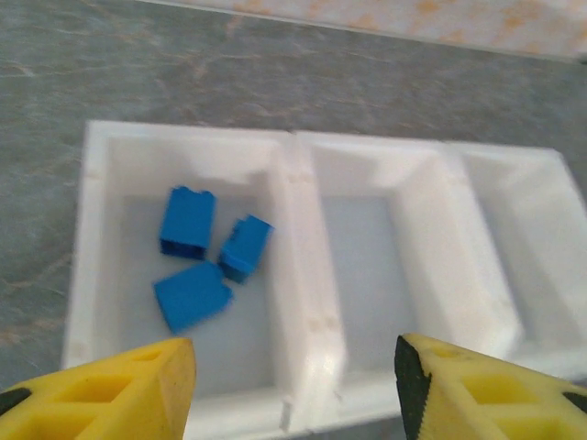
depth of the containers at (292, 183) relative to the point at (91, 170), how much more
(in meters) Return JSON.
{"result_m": 0.030}
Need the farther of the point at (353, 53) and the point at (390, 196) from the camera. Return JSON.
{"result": "point at (353, 53)"}
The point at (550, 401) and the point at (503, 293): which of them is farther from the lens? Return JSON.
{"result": "point at (503, 293)"}
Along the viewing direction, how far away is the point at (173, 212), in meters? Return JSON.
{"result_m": 0.240}
